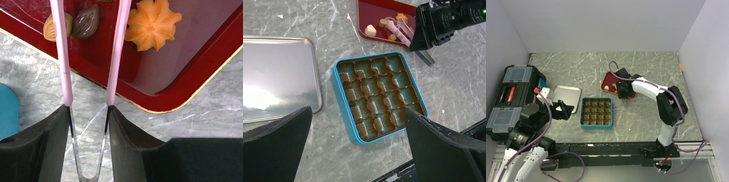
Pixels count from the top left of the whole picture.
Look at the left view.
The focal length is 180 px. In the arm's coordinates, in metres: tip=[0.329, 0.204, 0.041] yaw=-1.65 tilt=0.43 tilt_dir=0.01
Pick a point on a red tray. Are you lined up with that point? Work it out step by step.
Red tray: pixel (205, 41)
Spot straight below the gripper: (91, 90)
Gap right in the image ≈ 0.100 m
Gap up in the image ≈ 0.049 m
Image right, in the arm's axes = (cos(yaw), sin(yaw)) = (cos(-1.65), sin(-1.65)) = (-0.079, -0.997)
Image up, in the arm's axes = (-sin(yaw), cos(yaw)) = (0.997, -0.079)
Move = gap right * image right + gap up * image up = 0.100 * (-0.079, -0.997) + 0.049 * (0.997, -0.079) = (0.041, -0.104) m
Target = tip + move = (0.329, 0.204) + (0.041, -0.104) = (0.370, 0.100) m
Length of the move = sqrt(0.041^2 + (-0.104)^2) = 0.112 m
Lined up (within 0.02 m)? 0.112 >= 0.02, so no
